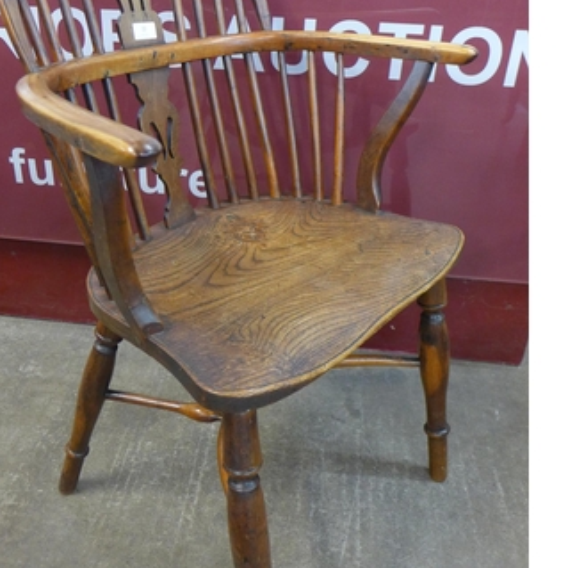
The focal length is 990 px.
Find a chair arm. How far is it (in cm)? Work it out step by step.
Location: (246, 45)
Endpoints: (22, 81), (474, 48)
Size in the image = √((474 − 22)² + (81 − 48)²) = 453 px
Real size ≈ 56.9 cm
Distance = focal length × real size ÷ size in the image = 990 × 56.9 ÷ 453 = 124.4 cm
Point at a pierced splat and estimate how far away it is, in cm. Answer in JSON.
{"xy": [139, 18], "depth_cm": 125.9}
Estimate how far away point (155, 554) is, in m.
1.317
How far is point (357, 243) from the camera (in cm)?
123.5
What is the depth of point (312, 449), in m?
1.489
